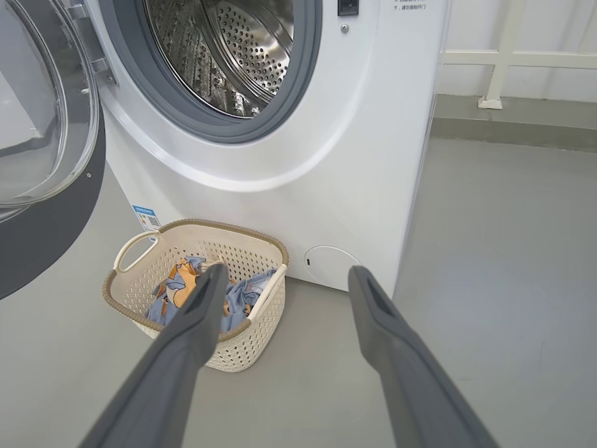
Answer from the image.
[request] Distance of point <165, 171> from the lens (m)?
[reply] It's 0.540 m away.
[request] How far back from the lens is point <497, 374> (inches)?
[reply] The depth is 17.9 in.
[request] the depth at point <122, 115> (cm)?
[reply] Looks like 50.5 cm.
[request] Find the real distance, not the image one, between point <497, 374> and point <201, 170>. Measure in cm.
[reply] I get 54.9 cm.
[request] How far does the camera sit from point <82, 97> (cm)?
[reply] Estimated at 43.1 cm.
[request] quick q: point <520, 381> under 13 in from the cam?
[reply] No
